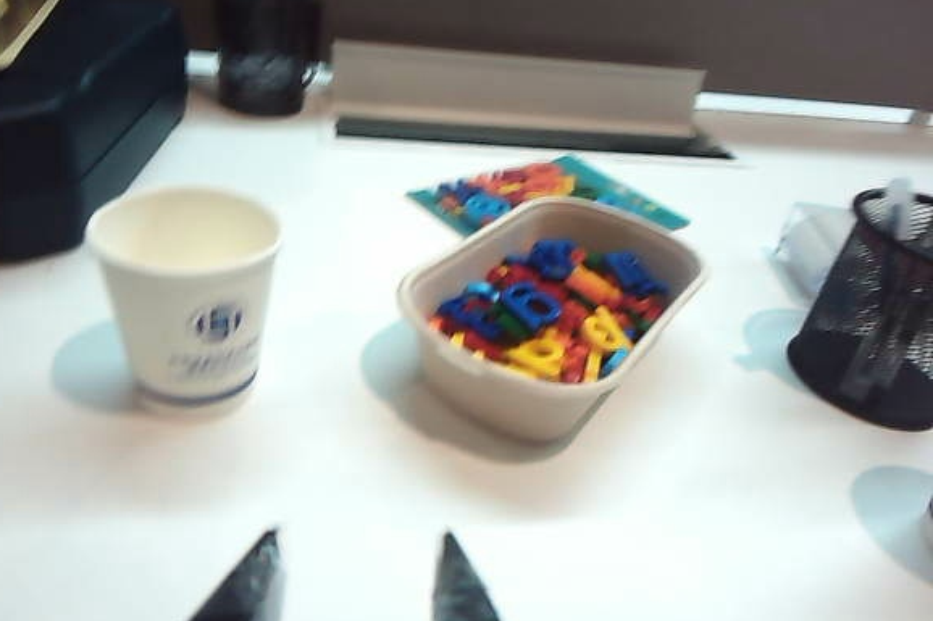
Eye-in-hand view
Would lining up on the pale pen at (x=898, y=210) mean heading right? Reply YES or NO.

YES

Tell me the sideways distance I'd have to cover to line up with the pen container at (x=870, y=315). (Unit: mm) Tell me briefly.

229 millimetres right, more or less.

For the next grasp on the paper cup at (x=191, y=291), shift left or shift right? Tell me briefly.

The paper cup at (x=191, y=291)? left.

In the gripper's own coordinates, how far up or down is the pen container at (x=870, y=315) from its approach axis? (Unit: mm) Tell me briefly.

Go 122 millimetres down.

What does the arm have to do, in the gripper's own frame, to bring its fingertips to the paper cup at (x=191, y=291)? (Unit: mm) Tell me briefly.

Go 82 millimetres left, 62 millimetres down and 171 millimetres forward.

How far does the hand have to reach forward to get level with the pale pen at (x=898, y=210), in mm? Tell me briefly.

Around 261 millimetres to go.

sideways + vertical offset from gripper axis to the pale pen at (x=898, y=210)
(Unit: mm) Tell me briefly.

Move the gripper 232 millimetres right and 68 millimetres down.

